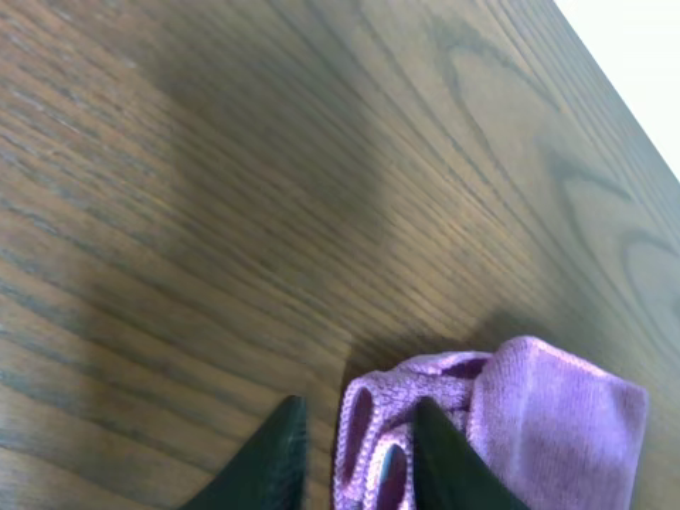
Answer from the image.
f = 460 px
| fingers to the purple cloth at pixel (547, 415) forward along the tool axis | 7 cm. |
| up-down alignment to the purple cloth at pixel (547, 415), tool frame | Down 7 cm. |
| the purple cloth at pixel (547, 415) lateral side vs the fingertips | Right. |
